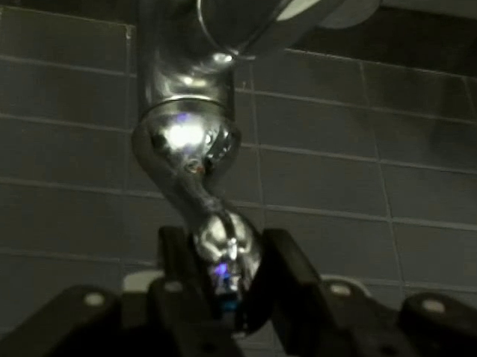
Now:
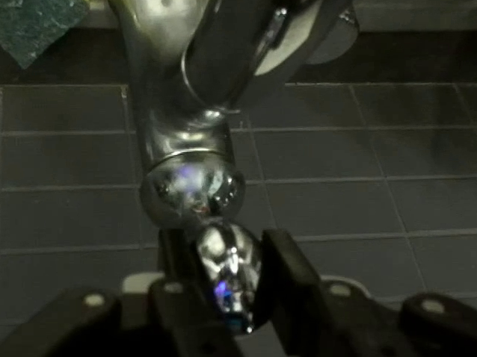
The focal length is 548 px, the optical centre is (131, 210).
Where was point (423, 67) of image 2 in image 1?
[436, 54]
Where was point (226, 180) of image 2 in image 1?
[223, 133]
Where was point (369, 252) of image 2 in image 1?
[351, 231]
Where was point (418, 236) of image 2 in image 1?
[401, 223]
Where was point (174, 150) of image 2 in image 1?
[174, 94]
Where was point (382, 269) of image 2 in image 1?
[361, 250]
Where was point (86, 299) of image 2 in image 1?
on the gripper
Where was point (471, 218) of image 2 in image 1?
[456, 213]
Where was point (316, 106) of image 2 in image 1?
[322, 78]
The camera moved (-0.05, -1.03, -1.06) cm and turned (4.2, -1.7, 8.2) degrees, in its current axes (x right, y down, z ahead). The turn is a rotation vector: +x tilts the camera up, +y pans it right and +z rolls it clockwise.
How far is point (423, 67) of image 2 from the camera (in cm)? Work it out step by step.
In image 1: (436, 54)
Lens distortion: small
Without the rotation = (436, 54) rotated by (-4.2, 1.7, -8.2) degrees = (428, 52)
Disparity in y = 52 − 67 = -15 px
Pixels from centre = 52 − 210 = -158 px
Depth = (focal length × move down − pixels from centre × move ahead) / disparity = (548 × (-1.03) − (-158) × (-1.06)) / (-15) = (-564.44 − 167.48) / (-15) = -731.92 / (-15) = 48.8 cm
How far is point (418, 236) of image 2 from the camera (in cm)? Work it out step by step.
In image 1: (401, 223)
Lens distortion: small
Without the rotation = (401, 223) rotated by (-4.2, 1.7, -8.2) degrees = (424, 223)
Disparity in y = 223 − 236 = -13 px
Pixels from centre = 223 − 210 = 13 px
Depth = (focal length × move down − pixels from centre × move ahead) / disparity = (548 × (-1.03) − 13 × (-1.06)) / (-13) = (-564.44 − (-13.78)) / (-13) = -550.66 / (-13) = 42.4 cm
